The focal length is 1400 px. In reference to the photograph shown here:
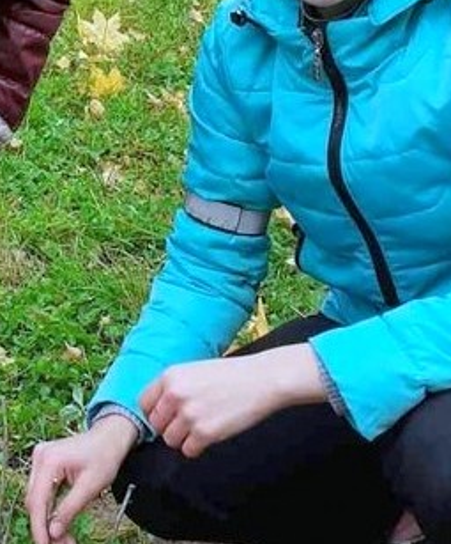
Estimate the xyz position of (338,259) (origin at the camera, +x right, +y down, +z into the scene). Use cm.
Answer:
(17, -2, 217)

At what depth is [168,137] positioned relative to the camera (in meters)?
4.64

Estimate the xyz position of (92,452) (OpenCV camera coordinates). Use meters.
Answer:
(-0.19, 0.26, 2.02)

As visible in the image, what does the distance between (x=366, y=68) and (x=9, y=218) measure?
2225 millimetres

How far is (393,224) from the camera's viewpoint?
2.01 meters

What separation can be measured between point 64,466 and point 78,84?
10.4ft

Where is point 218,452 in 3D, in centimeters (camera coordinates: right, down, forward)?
(-1, 27, 213)

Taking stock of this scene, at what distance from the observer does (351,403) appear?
6.06ft

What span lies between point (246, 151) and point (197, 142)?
0.30ft

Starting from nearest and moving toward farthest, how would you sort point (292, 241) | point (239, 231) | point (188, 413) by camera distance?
point (188, 413), point (239, 231), point (292, 241)

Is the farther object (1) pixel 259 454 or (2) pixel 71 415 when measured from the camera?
(2) pixel 71 415

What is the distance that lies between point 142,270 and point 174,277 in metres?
1.57

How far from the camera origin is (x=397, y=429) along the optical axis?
1928mm

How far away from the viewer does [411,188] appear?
1963 mm

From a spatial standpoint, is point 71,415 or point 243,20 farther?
point 71,415

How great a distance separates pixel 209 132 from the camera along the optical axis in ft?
7.14

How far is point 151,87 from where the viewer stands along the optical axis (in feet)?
16.6

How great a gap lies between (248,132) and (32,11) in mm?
500

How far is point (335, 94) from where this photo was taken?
2.00 m

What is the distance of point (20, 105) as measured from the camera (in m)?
2.42

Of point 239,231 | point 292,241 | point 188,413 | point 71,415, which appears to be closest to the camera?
point 188,413

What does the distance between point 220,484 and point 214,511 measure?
0.15 feet

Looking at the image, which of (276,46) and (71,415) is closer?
(276,46)
